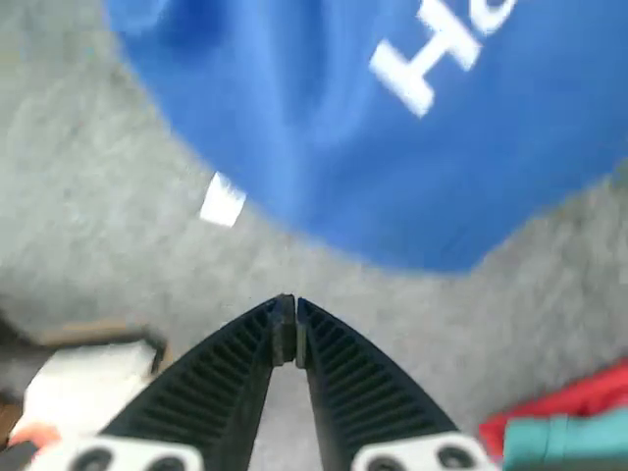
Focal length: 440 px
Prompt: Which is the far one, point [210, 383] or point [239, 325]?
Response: That would be point [239, 325].

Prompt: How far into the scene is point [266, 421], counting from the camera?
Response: It's 9 in away.

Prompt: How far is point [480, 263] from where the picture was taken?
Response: Approximately 7 in.

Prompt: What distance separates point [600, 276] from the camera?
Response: Estimated at 8 in.

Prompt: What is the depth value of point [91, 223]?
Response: I'd estimate 7 in.

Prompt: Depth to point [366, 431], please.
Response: About 3 in from the camera.

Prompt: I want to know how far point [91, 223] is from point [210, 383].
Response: Around 5 in.

